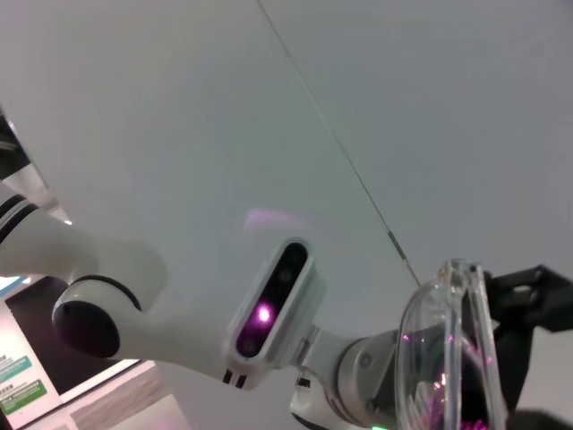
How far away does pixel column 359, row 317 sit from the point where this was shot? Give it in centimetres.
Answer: 76.4 centimetres
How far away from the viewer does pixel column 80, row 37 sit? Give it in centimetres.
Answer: 75.8 centimetres
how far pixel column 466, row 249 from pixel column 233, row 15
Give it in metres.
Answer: 0.454 metres
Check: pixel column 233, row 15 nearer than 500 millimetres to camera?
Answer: nope
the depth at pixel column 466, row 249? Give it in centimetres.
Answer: 75.5 centimetres
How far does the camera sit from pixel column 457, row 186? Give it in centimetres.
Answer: 74.9 centimetres
